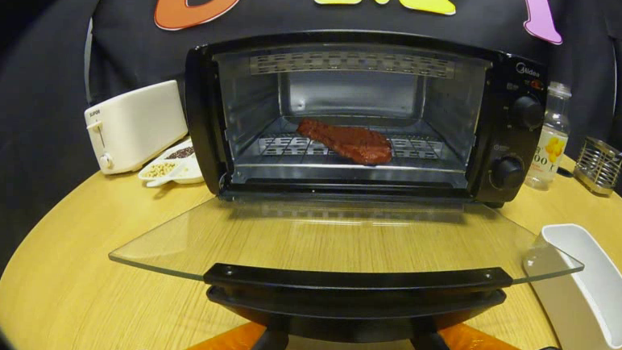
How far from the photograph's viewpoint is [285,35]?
18.2cm

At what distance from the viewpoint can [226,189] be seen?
260mm

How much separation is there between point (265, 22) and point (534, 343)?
2.389 ft

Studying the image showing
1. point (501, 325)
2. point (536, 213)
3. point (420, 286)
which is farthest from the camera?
point (536, 213)

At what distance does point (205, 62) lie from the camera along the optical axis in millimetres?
196

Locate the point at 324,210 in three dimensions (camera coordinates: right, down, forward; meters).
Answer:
(0.013, 0.042, 0.263)

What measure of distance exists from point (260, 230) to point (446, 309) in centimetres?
19.6

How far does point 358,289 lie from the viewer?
0.260 feet

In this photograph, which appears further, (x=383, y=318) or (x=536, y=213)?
(x=536, y=213)

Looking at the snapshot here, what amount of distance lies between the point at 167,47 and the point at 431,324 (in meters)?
0.76

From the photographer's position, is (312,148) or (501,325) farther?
(312,148)

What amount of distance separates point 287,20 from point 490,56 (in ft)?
1.60

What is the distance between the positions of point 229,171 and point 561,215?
41.0 cm

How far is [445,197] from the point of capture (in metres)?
0.22

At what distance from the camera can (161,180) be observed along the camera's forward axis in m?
0.33

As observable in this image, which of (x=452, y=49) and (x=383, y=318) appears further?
(x=452, y=49)

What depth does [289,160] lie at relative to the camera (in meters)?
0.27

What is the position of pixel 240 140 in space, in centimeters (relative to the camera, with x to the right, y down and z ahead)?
(-7.9, -4.4, 27.8)

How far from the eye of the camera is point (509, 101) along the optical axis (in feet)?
0.54

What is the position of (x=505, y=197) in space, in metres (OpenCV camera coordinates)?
(0.198, 0.021, 0.209)

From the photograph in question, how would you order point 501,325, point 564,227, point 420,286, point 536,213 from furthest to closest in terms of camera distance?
point 536,213
point 564,227
point 501,325
point 420,286

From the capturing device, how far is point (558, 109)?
0.22 m

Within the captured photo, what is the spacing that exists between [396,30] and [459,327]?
0.61 meters
